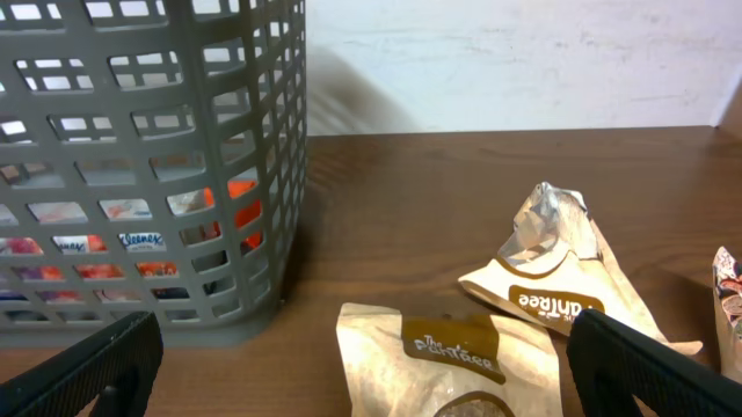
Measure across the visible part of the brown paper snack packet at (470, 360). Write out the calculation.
Physical size ≈ 14.9 cm
Opposite edges: (342, 360), (557, 360)
Size in pixels = 557 − 342 = 215 px
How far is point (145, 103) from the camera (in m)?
0.157
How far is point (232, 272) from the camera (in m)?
0.233
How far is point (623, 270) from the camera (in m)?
0.338
